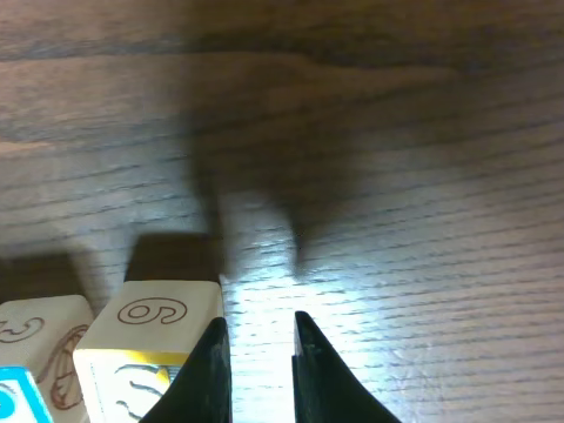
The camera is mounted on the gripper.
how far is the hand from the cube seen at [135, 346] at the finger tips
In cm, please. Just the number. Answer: 2.8
